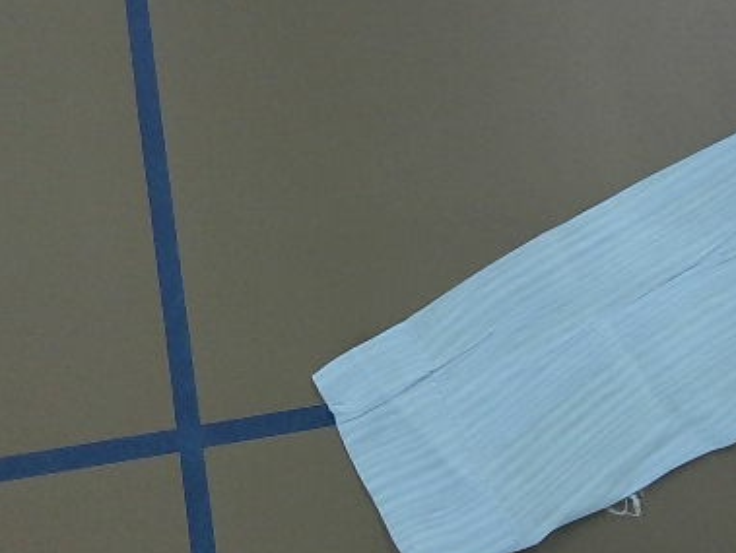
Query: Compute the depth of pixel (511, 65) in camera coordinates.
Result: The image puts pixel (511, 65) at a depth of 434 millimeters.
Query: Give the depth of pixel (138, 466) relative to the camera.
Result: The distance from the camera to pixel (138, 466) comes out to 391 millimeters.
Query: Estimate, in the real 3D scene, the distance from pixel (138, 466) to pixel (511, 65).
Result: Pixel (511, 65) lies at a distance from pixel (138, 466) of about 250 millimeters.
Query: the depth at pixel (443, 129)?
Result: The depth of pixel (443, 129) is 427 millimeters.
